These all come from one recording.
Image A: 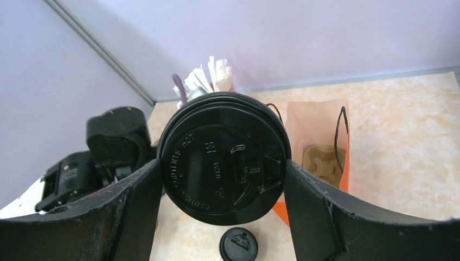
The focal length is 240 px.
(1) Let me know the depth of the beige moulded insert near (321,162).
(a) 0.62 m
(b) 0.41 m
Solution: (a) 0.62 m
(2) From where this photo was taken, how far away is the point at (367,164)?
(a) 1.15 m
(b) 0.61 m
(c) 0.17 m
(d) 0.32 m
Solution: (b) 0.61 m
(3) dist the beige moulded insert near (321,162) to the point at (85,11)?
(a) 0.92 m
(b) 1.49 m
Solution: (a) 0.92 m
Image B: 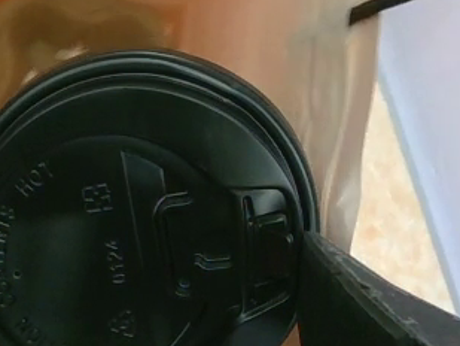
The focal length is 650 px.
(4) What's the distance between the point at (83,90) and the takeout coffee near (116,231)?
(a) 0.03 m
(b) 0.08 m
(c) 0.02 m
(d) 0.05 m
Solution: (a) 0.03 m
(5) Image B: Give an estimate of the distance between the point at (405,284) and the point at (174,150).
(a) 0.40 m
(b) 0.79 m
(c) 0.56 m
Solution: (c) 0.56 m
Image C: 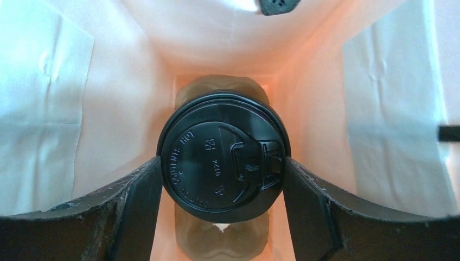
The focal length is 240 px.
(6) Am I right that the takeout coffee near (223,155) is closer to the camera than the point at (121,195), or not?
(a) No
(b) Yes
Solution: (a) No
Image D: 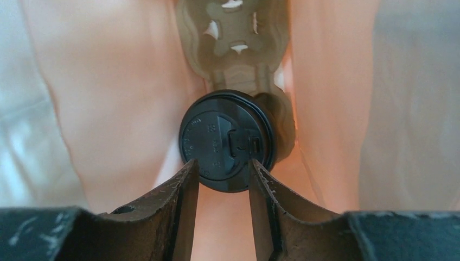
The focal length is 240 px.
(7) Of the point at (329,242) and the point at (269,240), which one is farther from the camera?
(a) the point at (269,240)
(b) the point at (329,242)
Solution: (a) the point at (269,240)
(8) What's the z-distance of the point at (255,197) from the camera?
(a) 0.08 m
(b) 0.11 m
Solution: (b) 0.11 m
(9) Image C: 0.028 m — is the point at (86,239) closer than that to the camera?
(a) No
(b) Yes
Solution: (a) No
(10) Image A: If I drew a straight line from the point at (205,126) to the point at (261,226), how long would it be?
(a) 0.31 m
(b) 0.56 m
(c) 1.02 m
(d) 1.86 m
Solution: (b) 0.56 m
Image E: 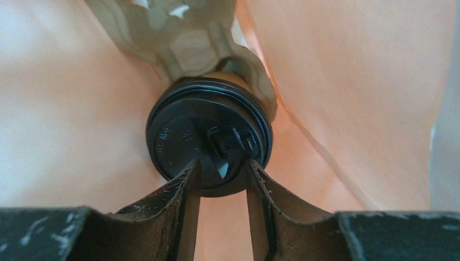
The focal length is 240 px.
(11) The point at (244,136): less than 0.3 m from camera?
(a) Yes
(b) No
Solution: (a) Yes
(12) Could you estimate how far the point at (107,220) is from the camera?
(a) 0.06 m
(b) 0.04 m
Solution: (b) 0.04 m
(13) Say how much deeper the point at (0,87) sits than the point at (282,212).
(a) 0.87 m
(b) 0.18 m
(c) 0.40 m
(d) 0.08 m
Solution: (d) 0.08 m
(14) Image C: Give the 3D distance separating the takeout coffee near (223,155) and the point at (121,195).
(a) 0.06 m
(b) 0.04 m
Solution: (a) 0.06 m
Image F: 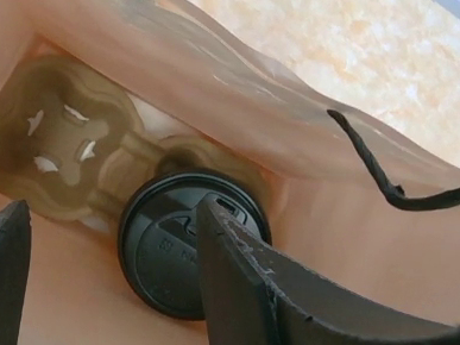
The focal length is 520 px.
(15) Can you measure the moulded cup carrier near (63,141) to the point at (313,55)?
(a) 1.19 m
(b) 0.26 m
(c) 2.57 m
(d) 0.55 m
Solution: (b) 0.26 m
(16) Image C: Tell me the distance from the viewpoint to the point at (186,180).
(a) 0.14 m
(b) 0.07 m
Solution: (a) 0.14 m
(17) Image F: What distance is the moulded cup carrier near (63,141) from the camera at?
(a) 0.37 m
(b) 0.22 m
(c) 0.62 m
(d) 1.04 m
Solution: (a) 0.37 m
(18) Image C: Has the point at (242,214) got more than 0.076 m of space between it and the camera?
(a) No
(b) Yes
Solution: (b) Yes
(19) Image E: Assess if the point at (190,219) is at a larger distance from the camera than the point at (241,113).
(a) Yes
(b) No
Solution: (b) No
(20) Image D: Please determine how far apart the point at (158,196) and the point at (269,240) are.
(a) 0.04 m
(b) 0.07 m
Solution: (a) 0.04 m
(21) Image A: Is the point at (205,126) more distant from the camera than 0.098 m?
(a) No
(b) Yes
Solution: (b) Yes
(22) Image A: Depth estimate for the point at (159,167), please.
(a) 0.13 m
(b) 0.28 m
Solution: (a) 0.13 m
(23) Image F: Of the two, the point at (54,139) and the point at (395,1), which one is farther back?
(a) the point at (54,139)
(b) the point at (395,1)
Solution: (b) the point at (395,1)
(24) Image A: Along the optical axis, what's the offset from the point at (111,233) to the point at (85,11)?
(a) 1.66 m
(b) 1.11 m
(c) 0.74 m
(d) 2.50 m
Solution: (c) 0.74 m
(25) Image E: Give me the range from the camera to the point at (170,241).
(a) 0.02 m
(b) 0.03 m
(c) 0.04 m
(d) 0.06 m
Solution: (d) 0.06 m
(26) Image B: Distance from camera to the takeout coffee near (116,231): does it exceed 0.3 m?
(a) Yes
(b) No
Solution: (b) No
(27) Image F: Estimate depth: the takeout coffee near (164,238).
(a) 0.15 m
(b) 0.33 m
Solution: (b) 0.33 m
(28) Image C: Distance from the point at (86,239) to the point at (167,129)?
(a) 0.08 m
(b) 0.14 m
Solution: (a) 0.08 m
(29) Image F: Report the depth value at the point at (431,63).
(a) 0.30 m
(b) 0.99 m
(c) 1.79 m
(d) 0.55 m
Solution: (d) 0.55 m
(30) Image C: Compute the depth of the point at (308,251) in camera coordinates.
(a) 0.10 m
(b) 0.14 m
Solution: (a) 0.10 m
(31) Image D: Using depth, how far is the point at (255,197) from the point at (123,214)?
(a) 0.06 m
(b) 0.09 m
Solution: (a) 0.06 m
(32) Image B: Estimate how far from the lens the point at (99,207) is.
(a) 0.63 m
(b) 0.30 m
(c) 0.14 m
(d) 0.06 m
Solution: (c) 0.14 m
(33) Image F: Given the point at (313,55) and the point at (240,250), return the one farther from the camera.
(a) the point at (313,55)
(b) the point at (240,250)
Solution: (a) the point at (313,55)
